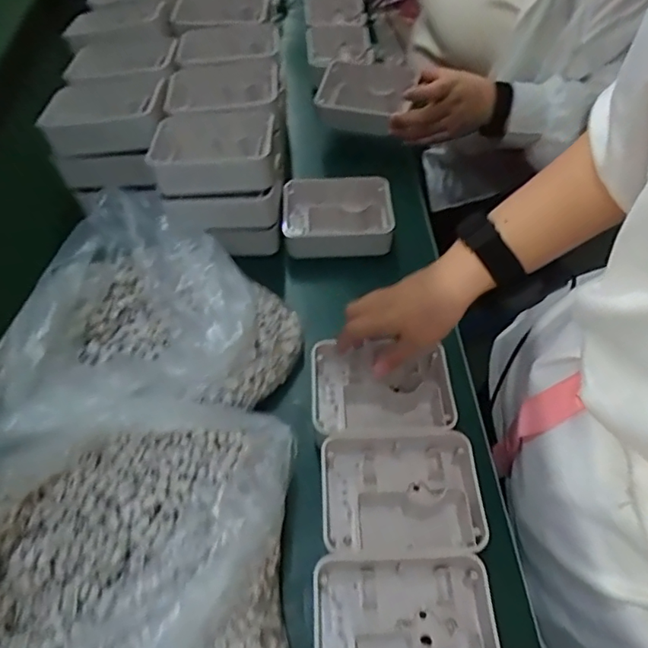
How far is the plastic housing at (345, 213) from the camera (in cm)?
64.3
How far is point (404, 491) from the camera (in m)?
0.426
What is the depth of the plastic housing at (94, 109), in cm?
61.2
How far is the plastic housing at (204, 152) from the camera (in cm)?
57.6
